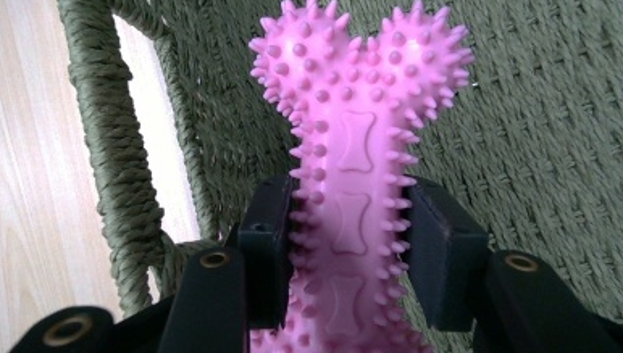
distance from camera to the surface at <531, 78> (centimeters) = 17.7
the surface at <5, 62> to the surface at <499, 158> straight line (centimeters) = 32.5
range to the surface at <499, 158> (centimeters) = 17.9
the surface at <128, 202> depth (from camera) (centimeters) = 8.7
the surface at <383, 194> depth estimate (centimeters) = 7.8
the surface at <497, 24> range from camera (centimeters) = 18.1
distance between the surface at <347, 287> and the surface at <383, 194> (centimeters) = 2.2
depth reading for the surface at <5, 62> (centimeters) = 24.4
